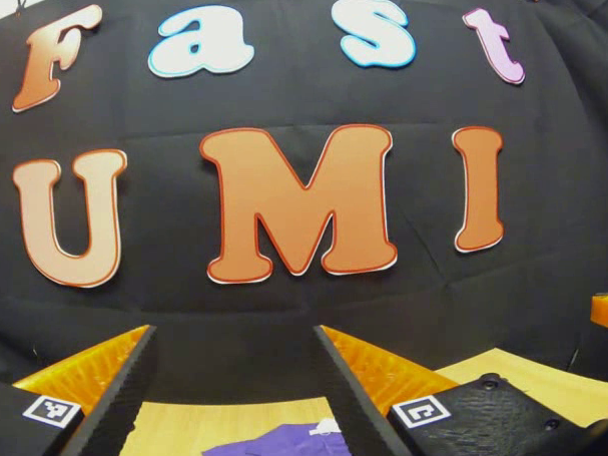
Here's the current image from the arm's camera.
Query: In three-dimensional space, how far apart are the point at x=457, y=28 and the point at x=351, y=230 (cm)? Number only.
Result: 73.4
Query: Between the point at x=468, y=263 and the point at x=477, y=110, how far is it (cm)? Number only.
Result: 43.0
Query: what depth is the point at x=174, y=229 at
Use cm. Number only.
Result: 60.6
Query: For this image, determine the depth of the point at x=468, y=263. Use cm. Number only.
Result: 72.1
